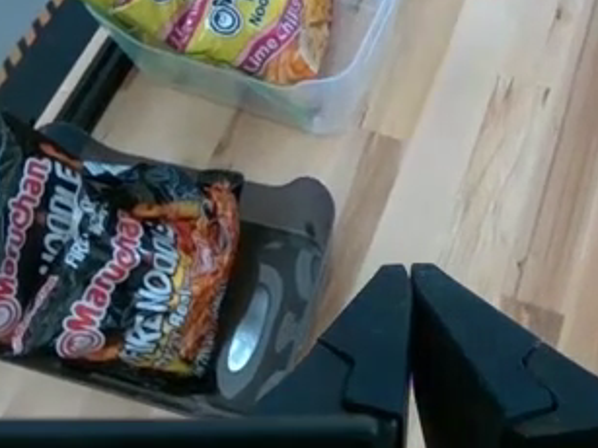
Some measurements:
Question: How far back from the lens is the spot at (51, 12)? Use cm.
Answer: 157.7 centimeters

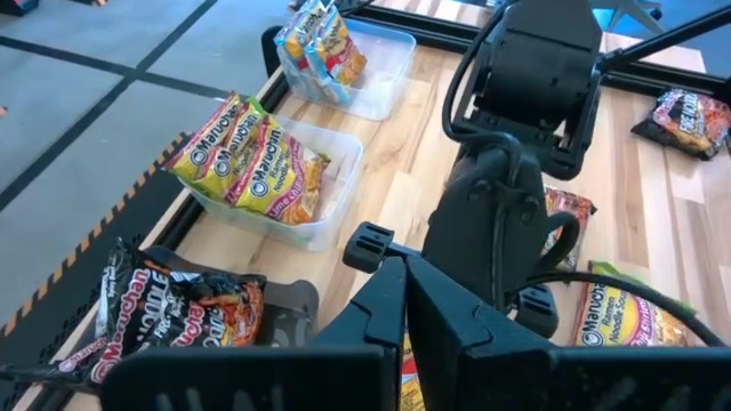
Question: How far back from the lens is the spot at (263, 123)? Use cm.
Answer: 45.6 centimeters

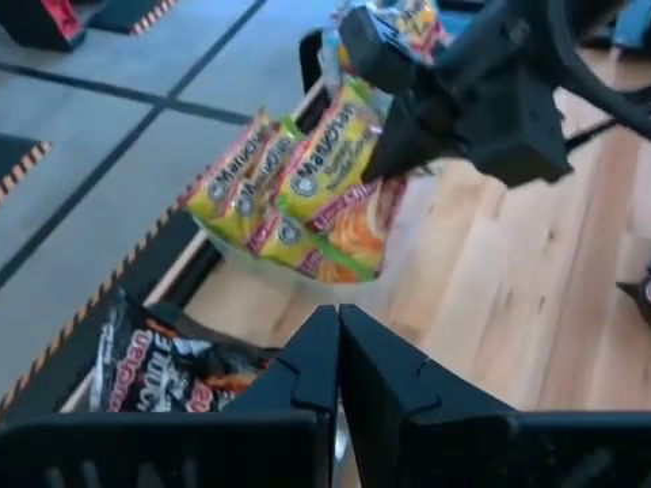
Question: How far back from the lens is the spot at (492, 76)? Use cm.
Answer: 26.5 centimeters

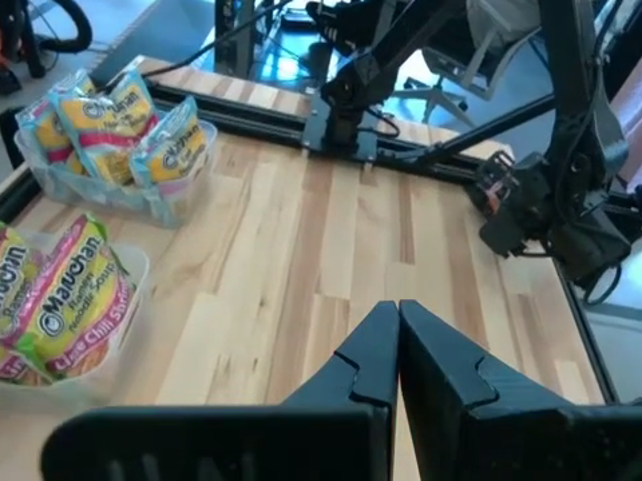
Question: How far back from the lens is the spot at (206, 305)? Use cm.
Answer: 49.5 centimeters

